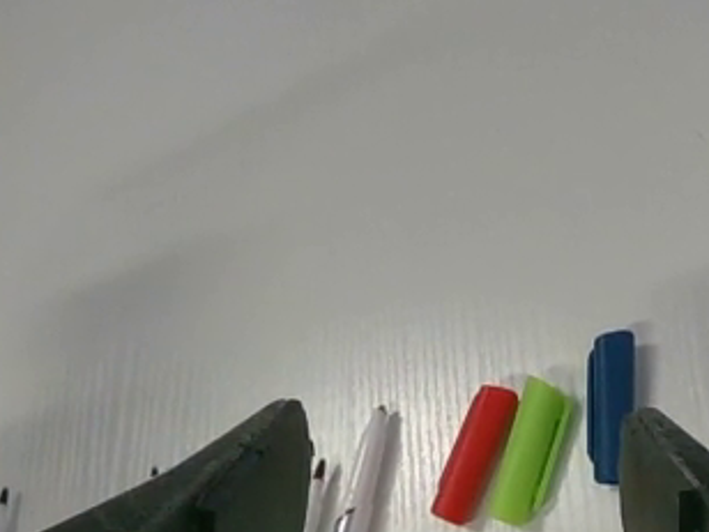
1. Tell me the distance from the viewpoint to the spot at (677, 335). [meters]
0.243 m
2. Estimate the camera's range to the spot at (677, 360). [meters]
0.240 m
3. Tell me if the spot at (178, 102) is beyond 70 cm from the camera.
no
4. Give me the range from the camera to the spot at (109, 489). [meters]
0.346 m
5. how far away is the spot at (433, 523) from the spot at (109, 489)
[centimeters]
13.9 cm
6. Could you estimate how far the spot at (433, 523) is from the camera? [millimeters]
265 mm
